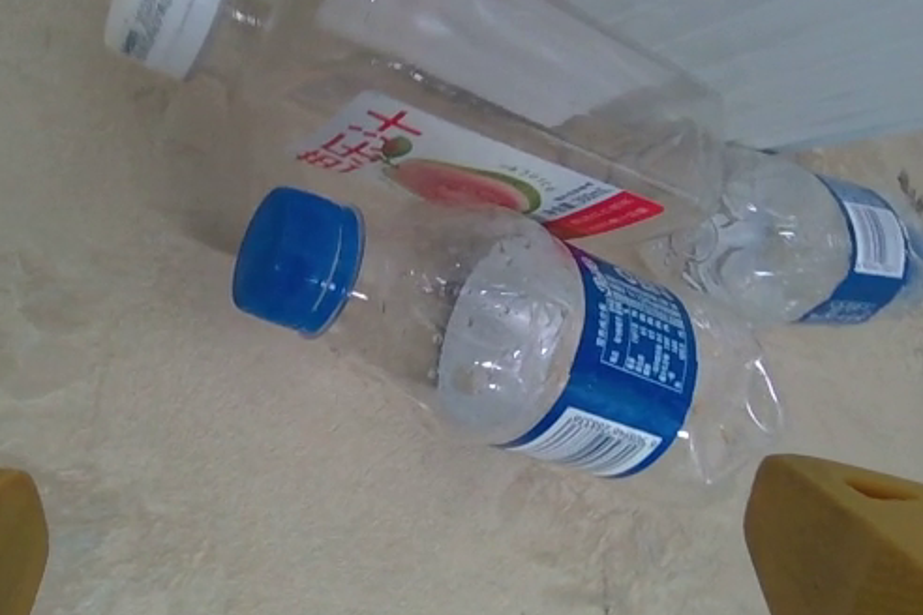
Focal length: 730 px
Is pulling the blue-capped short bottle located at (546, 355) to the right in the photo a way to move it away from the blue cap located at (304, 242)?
Yes.
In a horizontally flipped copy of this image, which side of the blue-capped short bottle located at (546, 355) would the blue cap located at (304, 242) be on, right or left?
Right.
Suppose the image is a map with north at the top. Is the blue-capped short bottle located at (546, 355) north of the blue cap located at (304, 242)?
No.
